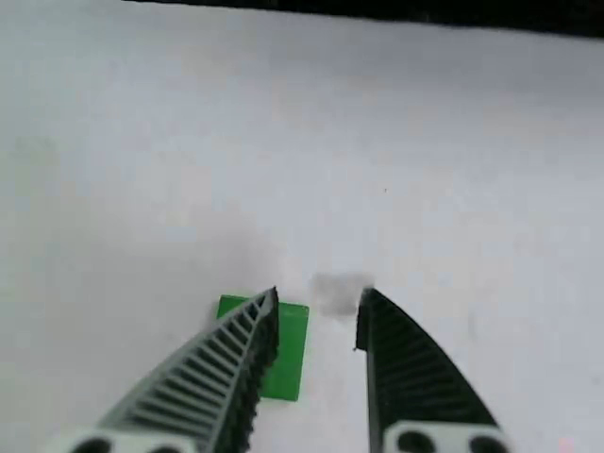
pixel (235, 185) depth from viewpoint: 196 millimeters
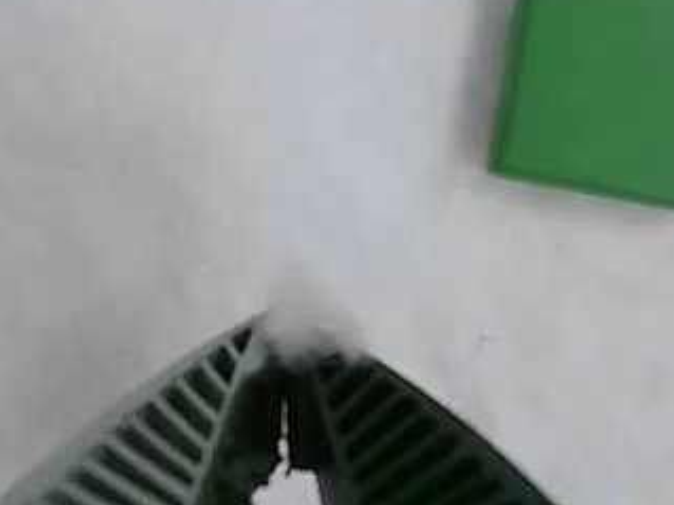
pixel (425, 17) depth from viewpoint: 153 millimeters
